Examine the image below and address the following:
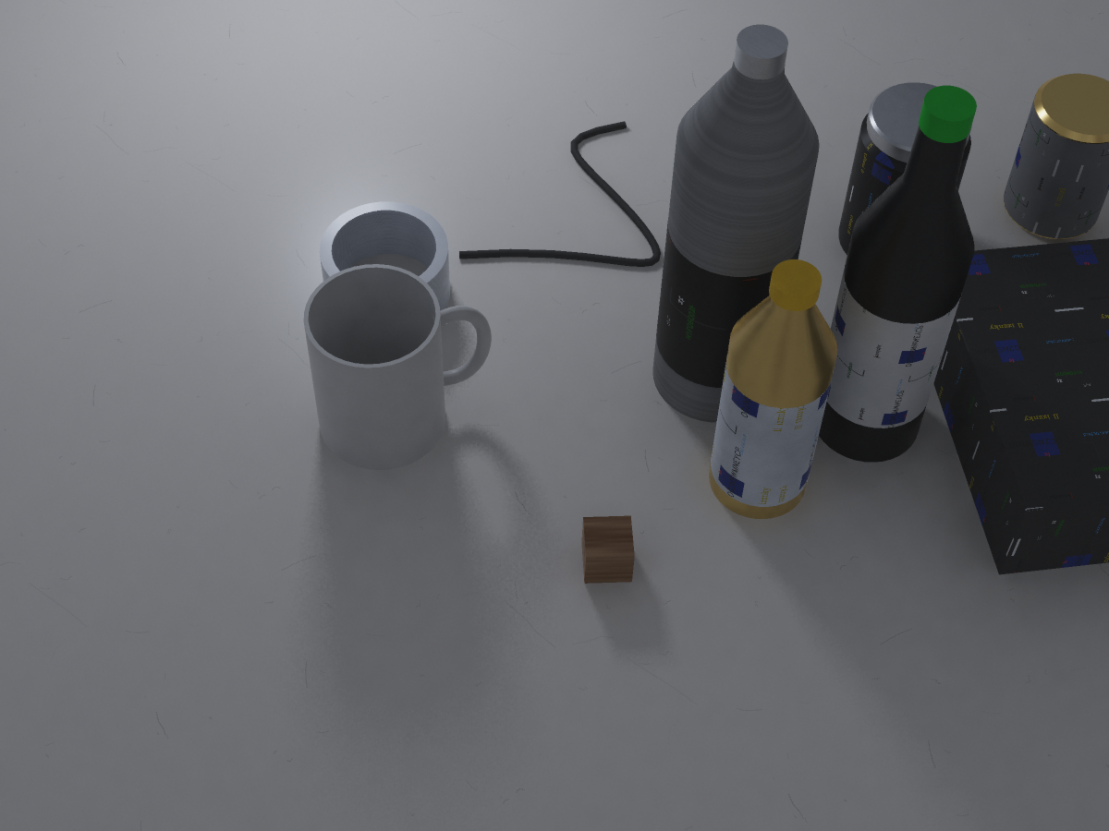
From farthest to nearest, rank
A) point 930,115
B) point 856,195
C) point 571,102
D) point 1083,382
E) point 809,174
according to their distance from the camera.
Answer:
point 571,102, point 856,195, point 1083,382, point 809,174, point 930,115

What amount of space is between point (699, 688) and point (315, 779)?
0.246 m

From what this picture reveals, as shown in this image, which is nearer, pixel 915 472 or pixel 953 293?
pixel 953 293

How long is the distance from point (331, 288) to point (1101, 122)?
0.572 m

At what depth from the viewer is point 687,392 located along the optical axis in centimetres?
121.0

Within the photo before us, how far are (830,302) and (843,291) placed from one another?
183 millimetres

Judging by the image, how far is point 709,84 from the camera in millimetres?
1439

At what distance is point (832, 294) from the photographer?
1302 mm

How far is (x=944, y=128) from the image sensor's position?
98.7 cm

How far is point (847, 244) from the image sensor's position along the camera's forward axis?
51.59 inches

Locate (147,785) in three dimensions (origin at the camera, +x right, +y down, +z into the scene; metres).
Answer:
(-0.248, 0.225, 1.052)

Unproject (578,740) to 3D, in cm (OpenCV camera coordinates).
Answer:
(1.5, 20.2, 107.5)

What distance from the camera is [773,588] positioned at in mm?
1144

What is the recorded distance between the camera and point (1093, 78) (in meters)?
1.289

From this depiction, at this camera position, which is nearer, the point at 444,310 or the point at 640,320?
the point at 444,310

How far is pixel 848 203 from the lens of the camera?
1290 millimetres

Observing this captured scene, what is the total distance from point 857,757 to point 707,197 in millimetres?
359
